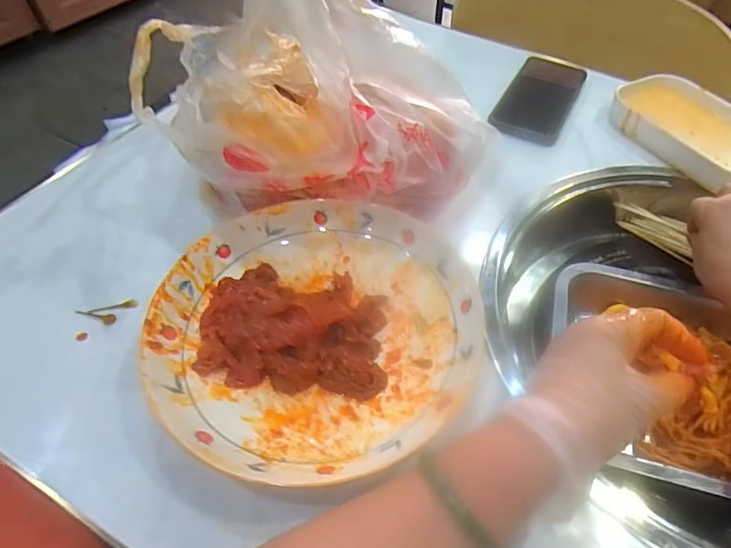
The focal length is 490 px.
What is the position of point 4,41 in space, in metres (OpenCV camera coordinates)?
(-1.361, -0.884, 2.005)

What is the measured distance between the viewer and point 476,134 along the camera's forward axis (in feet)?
1.414

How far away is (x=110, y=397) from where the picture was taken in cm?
36.8

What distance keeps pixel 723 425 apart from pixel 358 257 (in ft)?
1.028

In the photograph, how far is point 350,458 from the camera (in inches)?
12.09

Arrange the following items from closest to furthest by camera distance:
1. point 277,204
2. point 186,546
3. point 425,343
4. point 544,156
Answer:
point 186,546 < point 425,343 < point 277,204 < point 544,156

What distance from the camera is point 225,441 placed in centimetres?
31.9

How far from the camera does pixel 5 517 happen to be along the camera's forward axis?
643 millimetres

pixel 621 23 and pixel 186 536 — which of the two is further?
pixel 621 23

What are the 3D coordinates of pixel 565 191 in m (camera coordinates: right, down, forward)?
(0.195, -0.080, 0.463)

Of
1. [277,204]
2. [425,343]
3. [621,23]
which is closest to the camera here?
[425,343]

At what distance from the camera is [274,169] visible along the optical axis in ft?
1.211

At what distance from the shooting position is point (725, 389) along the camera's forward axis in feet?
1.214

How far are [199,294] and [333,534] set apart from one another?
8.38 inches

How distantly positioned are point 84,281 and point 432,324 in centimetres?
28.6

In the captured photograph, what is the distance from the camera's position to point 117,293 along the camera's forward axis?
0.422m

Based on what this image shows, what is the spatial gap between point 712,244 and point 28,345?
1.722ft

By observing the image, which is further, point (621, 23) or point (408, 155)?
point (621, 23)

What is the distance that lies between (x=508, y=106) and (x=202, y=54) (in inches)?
13.07

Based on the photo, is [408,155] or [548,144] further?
[548,144]

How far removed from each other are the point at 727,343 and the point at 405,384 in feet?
1.020

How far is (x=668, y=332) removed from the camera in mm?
303

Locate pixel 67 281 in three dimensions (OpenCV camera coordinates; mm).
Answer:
(-239, 6, 423)
